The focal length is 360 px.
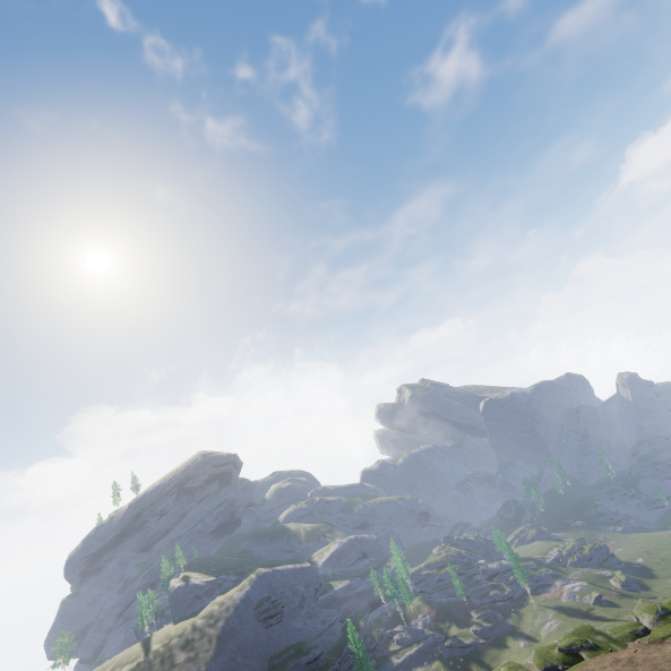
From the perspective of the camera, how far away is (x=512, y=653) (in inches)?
3140

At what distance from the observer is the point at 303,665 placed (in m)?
80.6

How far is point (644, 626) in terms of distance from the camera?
4768 cm

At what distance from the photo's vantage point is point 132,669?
7863cm

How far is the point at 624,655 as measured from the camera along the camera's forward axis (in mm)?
42065

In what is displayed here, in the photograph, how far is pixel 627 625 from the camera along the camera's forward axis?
48932 mm

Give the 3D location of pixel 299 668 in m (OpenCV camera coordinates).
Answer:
(-8.10, 73.08, 80.62)

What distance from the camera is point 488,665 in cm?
7981

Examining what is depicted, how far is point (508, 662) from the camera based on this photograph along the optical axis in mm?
47545

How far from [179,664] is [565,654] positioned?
77374 mm

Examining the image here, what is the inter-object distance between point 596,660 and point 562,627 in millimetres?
49430

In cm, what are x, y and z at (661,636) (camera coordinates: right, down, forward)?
(3910, 3635, 4481)

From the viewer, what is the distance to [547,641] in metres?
78.0

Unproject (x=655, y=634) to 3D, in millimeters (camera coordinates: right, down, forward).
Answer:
(39058, 36677, 45534)
